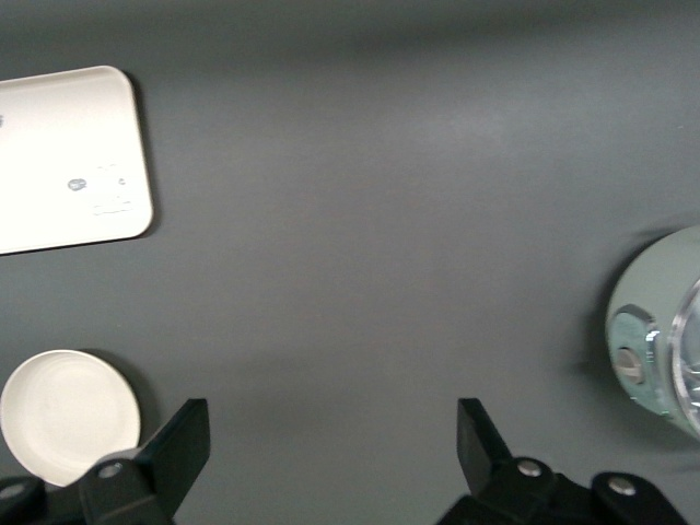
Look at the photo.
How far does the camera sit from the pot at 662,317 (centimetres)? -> 43 centimetres
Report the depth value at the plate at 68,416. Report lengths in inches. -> 24 inches
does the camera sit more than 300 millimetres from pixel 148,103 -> Yes
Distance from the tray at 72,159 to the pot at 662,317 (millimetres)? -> 731 millimetres
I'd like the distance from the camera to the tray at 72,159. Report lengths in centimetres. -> 56 centimetres
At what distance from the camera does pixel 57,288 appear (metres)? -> 0.59 metres
